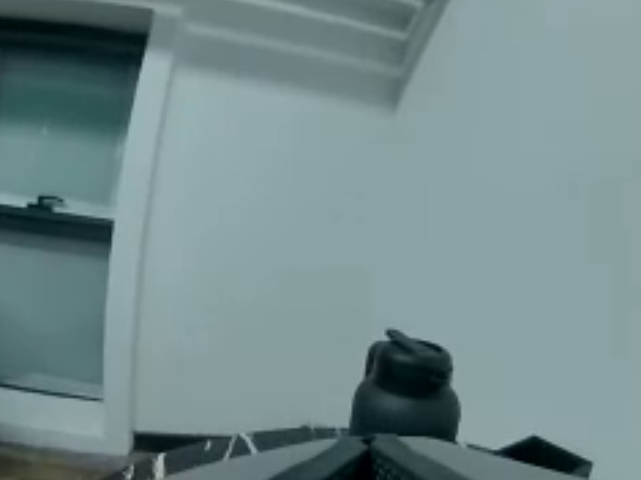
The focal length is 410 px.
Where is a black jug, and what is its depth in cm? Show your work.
Pixel: (405, 394)
Edges: (361, 382), (450, 387)
Size in pixels = sqrt((450 - 361)^2 + (387 - 382)^2) = 89 px
True size ≈ 10.7 cm
Distance = focal length * true size / size in pixels = 410 * 10.7 / 89 = 49.3 cm
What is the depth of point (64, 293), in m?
1.583
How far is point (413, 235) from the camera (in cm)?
135.9
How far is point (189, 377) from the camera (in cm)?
152.7
